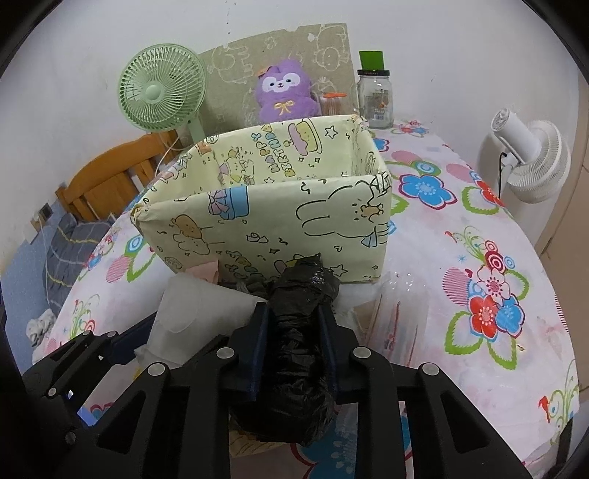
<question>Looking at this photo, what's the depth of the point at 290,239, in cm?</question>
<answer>About 14.7 centimetres.</answer>
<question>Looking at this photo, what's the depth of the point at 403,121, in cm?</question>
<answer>About 47.3 centimetres.</answer>
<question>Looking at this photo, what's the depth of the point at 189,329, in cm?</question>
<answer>About 10.8 centimetres.</answer>
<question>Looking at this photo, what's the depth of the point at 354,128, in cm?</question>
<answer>About 21.1 centimetres.</answer>
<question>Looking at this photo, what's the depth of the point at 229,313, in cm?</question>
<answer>About 11.7 centimetres.</answer>
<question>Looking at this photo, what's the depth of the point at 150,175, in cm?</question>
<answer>About 68.8 centimetres.</answer>
